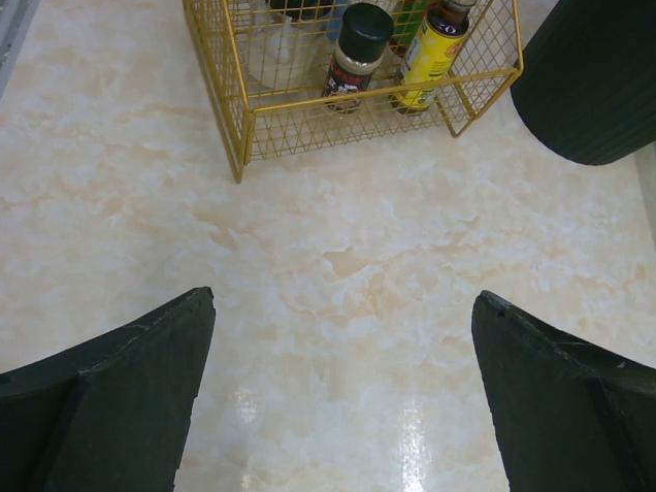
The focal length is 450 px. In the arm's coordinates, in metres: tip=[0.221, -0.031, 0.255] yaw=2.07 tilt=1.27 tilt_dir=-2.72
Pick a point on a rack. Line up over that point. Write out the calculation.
Rack: at (277, 121)
Going straight down, the gripper lands at: (268, 377)
Offset right in the image ≈ -0.006 m (as if seen from straight overhead; perspective puts the point's pixel right of the landing spot)
Offset up in the image ≈ 0.252 m
Image right, in the arm's axes = (cos(yaw), sin(yaw)) = (cos(2.07), sin(2.07)) = (-0.479, 0.878)
Image up, in the arm's axes = (-sin(yaw), cos(yaw)) = (-0.878, -0.479)
Move = offset right * image right + offset up * image up = -0.006 * (-0.479, 0.878) + 0.252 * (-0.878, -0.479) = (-0.218, -0.126) m
Goal = tip + move = (0.221, -0.031) + (-0.218, -0.126) = (0.003, -0.157) m
Length of the move = sqrt((-0.218)^2 + (-0.126)^2) = 0.252 m
Lined up to begin with (within 0.02 m)? 0.252 >= 0.02, so no
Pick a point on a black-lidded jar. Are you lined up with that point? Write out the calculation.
Black-lidded jar: at (368, 27)
Going straight down, the gripper lands at: (268, 377)
Offset right in the image ≈ 0.048 m
Offset up in the image ≈ 0.244 m
Image right, in the arm's axes = (cos(yaw), sin(yaw)) = (cos(2.07), sin(2.07)) = (-0.479, 0.878)
Image up, in the arm's axes = (-sin(yaw), cos(yaw)) = (-0.878, -0.479)
Move = offset right * image right + offset up * image up = 0.048 * (-0.479, 0.878) + 0.244 * (-0.878, -0.479) = (-0.237, -0.075) m
Goal = tip + move = (0.221, -0.031) + (-0.237, -0.075) = (-0.016, -0.106) m
Length of the move = sqrt((-0.237)^2 + (-0.075)^2) = 0.249 m
Lined up (within 0.02 m)? 0.249 >= 0.02, so no
